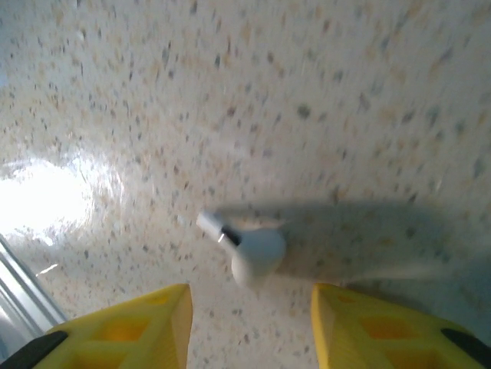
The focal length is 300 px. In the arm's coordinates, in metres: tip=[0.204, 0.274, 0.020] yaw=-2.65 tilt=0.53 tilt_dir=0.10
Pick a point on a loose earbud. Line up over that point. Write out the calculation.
Loose earbud: pixel (252, 249)
Where the gripper would land: (266, 281)
Error right in the image ≈ 0.000 m
Error up in the image ≈ 0.017 m
Image right, in the arm's axes = (cos(yaw), sin(yaw)) = (cos(-2.65), sin(-2.65)) = (-0.882, -0.472)
Image up, in the arm's axes = (-sin(yaw), cos(yaw)) = (0.472, -0.882)
Move = error right · image right + error up · image up = 0.000 · (-0.882, -0.472) + 0.017 · (0.472, -0.882) = (0.008, -0.015) m
Target = tip + move = (0.204, 0.274) + (0.008, -0.015) = (0.212, 0.259) m
Distance to move = √(0.008² + (-0.015)²) = 0.017 m
Already lined up (within 0.02 m)? 0.017 < 0.02, so yes
